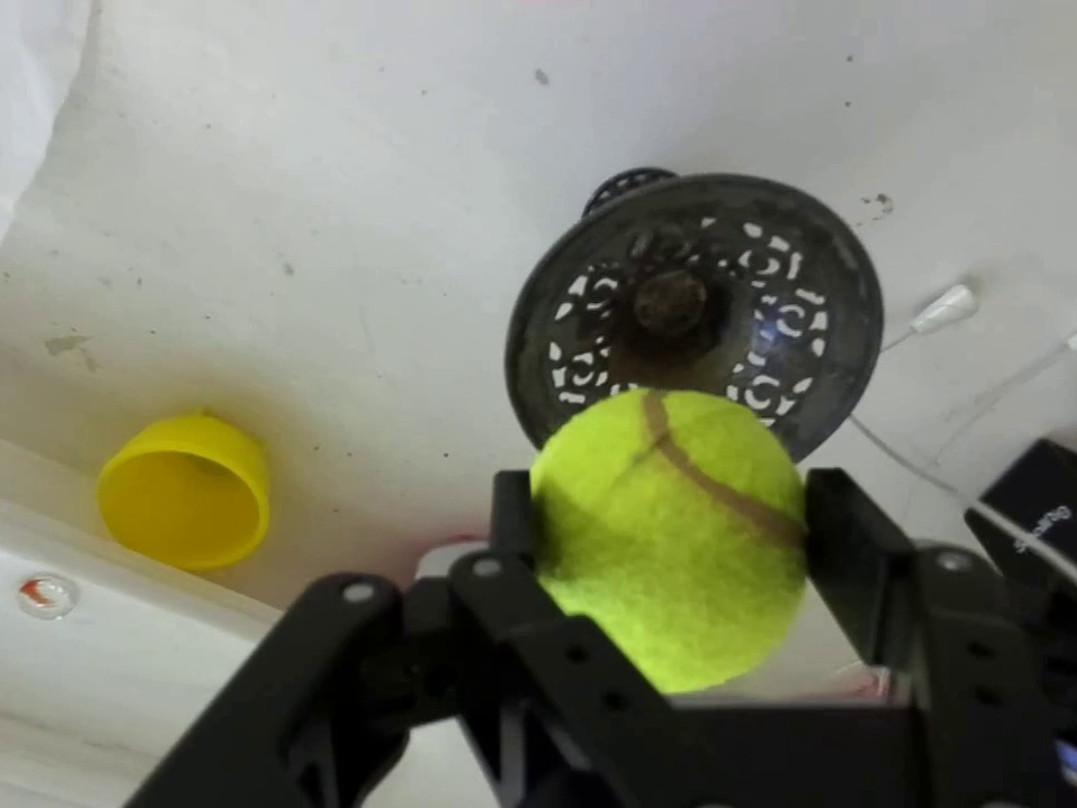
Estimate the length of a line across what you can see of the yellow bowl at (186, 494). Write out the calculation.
Physical size ≈ 5.7 cm
Opposite edges: (112, 456), (268, 524)
Size in the image = √((268 - 112)² + (524 - 456)²) = 170 px
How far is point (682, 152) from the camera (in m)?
0.262
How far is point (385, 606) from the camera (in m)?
0.114
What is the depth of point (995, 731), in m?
0.082
